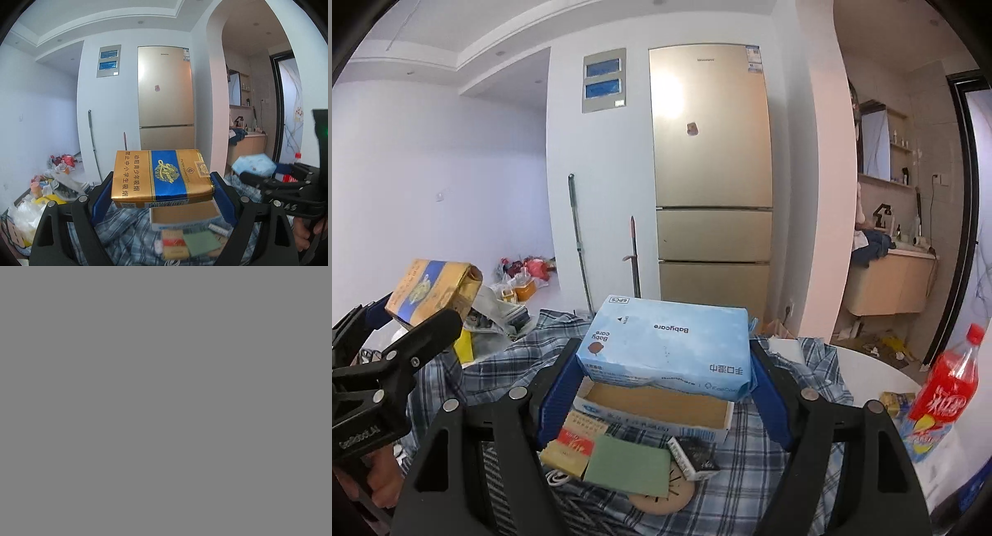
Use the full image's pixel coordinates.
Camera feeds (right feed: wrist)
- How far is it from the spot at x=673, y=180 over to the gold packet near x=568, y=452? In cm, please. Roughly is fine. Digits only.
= 105
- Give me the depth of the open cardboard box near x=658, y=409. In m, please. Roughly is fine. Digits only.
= 0.36
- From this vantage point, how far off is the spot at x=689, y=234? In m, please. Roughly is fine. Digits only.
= 1.13
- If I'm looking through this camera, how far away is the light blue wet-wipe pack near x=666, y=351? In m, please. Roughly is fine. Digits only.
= 0.10
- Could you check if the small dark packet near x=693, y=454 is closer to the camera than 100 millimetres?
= No.
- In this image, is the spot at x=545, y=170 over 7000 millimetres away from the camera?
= No.
